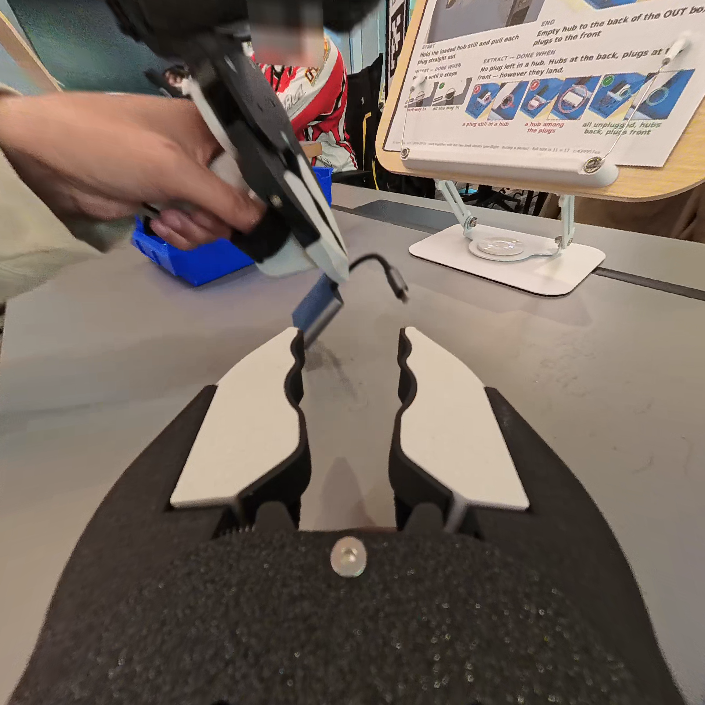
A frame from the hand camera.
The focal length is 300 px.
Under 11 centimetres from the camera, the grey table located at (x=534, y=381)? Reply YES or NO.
NO
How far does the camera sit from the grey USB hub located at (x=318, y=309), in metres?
0.241
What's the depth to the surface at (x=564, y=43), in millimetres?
258
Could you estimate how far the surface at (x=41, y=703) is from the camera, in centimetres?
3.8
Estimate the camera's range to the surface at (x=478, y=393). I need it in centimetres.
8.9
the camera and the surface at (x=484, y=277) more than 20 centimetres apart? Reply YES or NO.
YES
